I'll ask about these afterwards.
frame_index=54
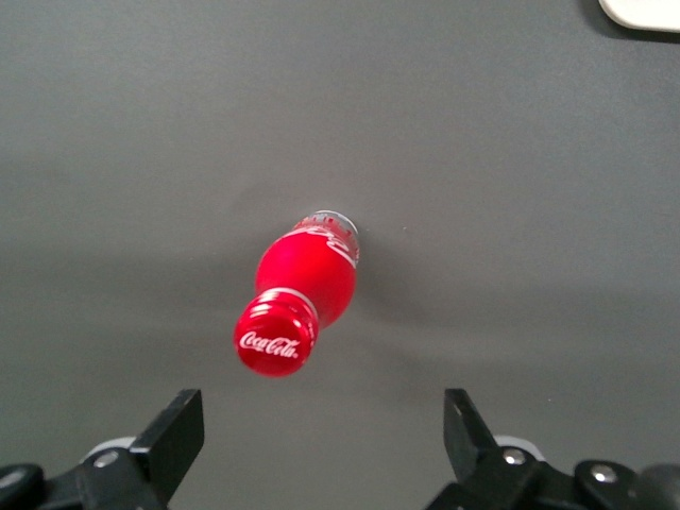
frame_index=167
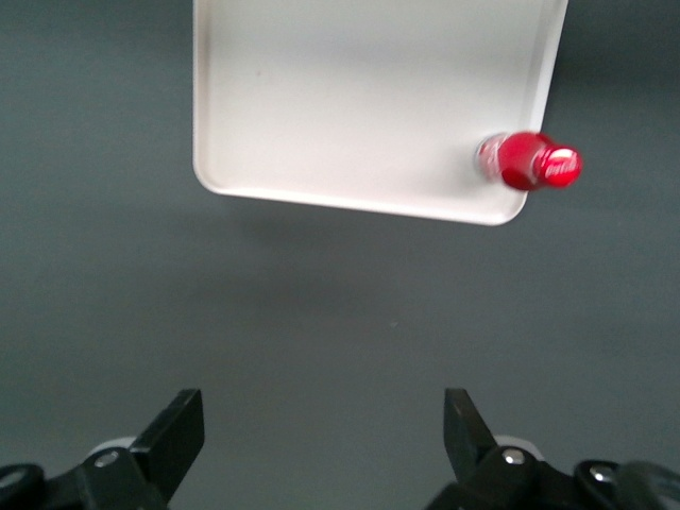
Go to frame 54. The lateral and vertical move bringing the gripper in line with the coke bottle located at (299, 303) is 7mm to the left and 36mm up.
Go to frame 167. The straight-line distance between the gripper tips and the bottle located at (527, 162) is 254mm.
